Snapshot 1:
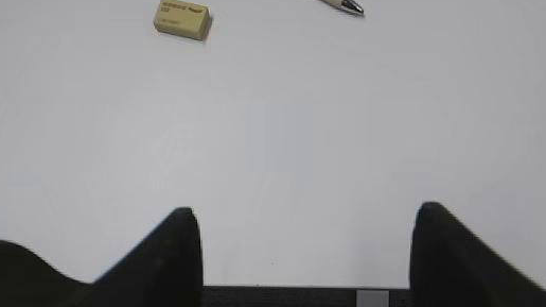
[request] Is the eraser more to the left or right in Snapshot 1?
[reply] left
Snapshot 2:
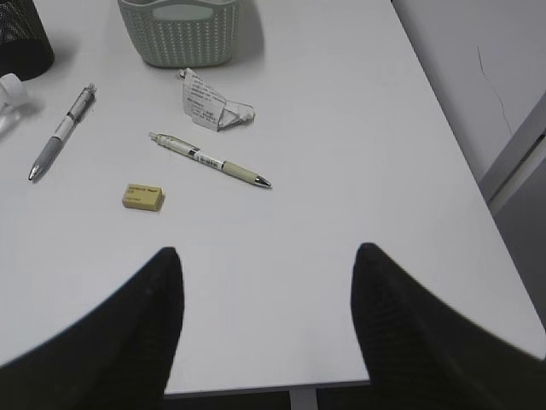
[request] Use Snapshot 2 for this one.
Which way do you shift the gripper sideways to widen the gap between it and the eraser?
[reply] right
